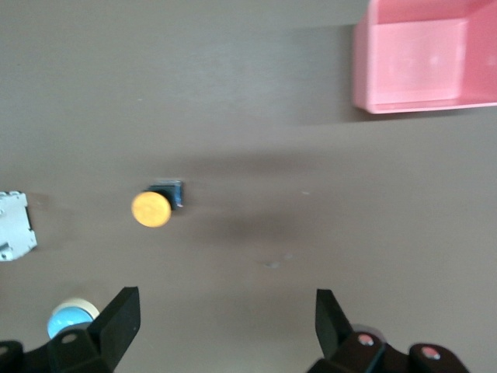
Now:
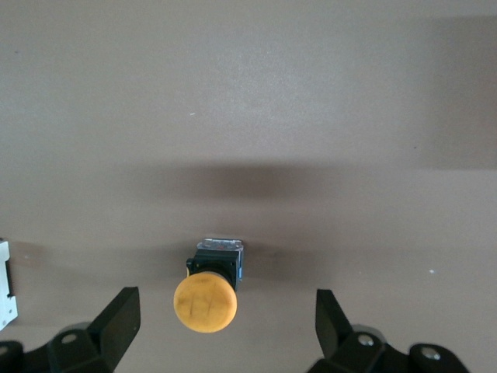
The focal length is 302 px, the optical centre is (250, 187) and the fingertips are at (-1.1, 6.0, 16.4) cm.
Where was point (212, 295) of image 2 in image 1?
[154, 204]
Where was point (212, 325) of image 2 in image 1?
[156, 221]
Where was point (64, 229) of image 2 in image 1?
[62, 182]
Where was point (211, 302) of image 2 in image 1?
[154, 208]
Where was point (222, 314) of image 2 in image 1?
[162, 215]
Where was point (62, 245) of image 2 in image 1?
[62, 193]
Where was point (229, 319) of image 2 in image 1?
[167, 218]
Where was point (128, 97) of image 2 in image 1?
[97, 91]
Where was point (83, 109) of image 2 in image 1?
[67, 100]
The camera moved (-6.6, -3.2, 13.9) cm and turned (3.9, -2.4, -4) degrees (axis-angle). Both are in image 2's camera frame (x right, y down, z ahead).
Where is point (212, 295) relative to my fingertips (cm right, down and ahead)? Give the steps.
Match in image 1: (154, 204)
Lens distortion: small
Without the rotation = (154, 204) rotated by (-3.9, 2.4, 4) degrees = (166, 218)
Disparity in y = 218 - 295 = -77 px
Pixels from centre = 218 - 187 = 31 px
Depth = (focal length * move down - pixels from centre * move ahead) / disparity = (302 * (-3.2) - 31 * 13.9) / (-77) = (-966.4 - 430.9) / (-77) = -1397.3 / (-77) = 18.1 cm
Right of the camera = (x - centre x) * depth / focal length = (212 - 250) * 18.1 / 302 = -2.3 cm
Down from the camera = (y - centre y) * depth / focal length = (295 - 187) * 18.1 / 302 = 6.5 cm
From the fingertips = (right, down, depth) - fingertips = (-2.3, 6.5, 18.1) - (-1.1, 6.0, 16.4) = (-1.2, 0.5, 1.7) cm
If I closed now, would that point be between the fingertips? no
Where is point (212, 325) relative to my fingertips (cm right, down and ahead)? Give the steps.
Match in image 1: (156, 221)
Lens distortion: small
Without the rotation = (156, 221) rotated by (-3.9, 2.4, 4) degrees = (166, 235)
Disparity in y = 235 - 325 = -90 px
Pixels from centre = 235 - 187 = 48 px
Depth = (focal length * move down - pixels from centre * move ahead) / disparity = (302 * (-3.2) - 48 * 13.9) / (-90) = (-966.4 - 667.2) / (-90) = -1633.6 / (-90) = 18.2 cm
Right of the camera = (x - centre x) * depth / focal length = (212 - 250) * 18.2 / 302 = -2.3 cm
Down from the camera = (y - centre y) * depth / focal length = (325 - 187) * 18.2 / 302 = 8.3 cm
From the fingertips = (right, down, depth) - fingertips = (-2.3, 8.3, 18.2) - (-1.1, 6.0, 16.4) = (-1.2, 2.3, 1.8) cm
If I closed now, would that point be between the fingertips? no
